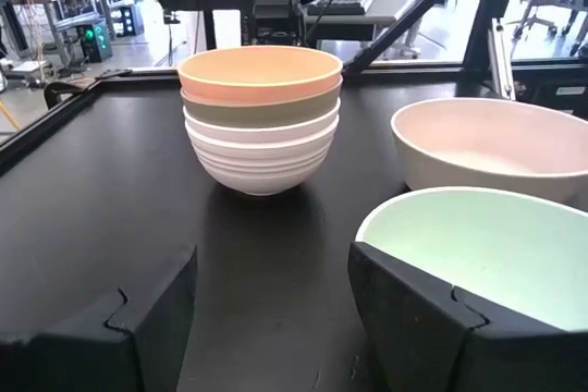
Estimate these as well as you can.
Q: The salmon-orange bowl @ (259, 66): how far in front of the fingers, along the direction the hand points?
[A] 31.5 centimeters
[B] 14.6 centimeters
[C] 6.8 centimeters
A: [A]
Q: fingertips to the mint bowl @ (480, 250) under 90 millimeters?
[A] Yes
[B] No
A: [B]
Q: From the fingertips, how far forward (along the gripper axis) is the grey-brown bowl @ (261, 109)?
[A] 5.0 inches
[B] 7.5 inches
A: [B]
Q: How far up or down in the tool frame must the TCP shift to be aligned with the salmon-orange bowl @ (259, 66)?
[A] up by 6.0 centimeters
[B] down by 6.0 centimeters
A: [A]
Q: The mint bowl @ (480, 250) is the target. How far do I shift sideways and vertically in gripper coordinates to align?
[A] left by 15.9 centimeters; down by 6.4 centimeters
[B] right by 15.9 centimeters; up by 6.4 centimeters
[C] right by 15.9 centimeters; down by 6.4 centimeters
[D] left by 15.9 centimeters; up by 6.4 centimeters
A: [C]
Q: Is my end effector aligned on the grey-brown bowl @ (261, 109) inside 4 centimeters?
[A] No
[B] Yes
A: [B]
